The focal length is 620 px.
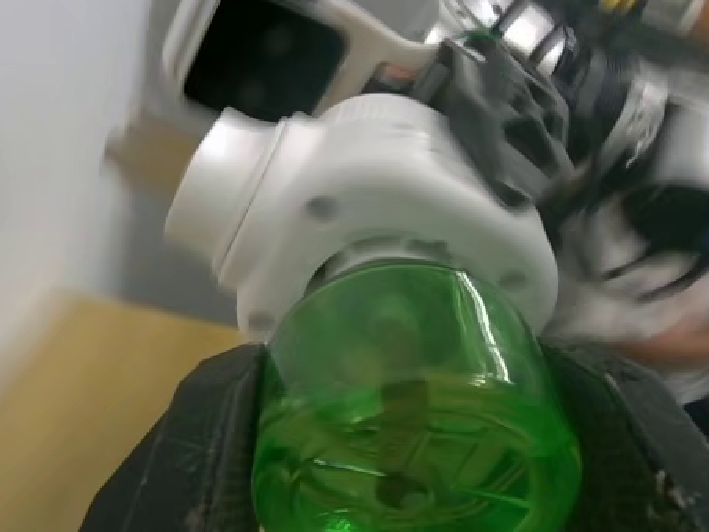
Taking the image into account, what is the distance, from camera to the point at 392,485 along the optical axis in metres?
0.079

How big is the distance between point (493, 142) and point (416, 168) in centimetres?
2.1

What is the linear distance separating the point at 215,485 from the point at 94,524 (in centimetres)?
1.2

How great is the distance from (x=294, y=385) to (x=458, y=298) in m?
0.026

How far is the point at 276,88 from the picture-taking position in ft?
0.623

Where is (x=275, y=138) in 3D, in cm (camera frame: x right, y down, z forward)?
(-1.5, -2.4, 11.8)

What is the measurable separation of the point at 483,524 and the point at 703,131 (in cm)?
24.4

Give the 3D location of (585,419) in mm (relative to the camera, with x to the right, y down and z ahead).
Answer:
(29, 19, 78)

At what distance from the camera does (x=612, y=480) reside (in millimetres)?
70

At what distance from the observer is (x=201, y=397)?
7.7cm

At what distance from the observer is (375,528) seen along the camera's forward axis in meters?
0.083

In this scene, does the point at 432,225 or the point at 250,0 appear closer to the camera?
the point at 432,225

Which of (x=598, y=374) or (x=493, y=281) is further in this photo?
(x=493, y=281)

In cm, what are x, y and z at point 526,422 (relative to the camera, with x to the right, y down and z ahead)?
(2.1, 1.9, 7.4)

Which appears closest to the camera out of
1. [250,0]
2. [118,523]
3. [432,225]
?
[118,523]

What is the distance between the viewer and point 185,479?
0.063 m

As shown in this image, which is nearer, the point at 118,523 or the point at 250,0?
the point at 118,523

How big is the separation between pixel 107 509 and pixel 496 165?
0.278ft

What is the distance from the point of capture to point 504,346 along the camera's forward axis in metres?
0.080

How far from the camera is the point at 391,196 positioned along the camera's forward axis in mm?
107

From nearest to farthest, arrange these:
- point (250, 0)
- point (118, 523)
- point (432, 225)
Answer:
1. point (118, 523)
2. point (432, 225)
3. point (250, 0)

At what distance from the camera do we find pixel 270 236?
11.3 cm

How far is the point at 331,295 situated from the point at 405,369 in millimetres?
24
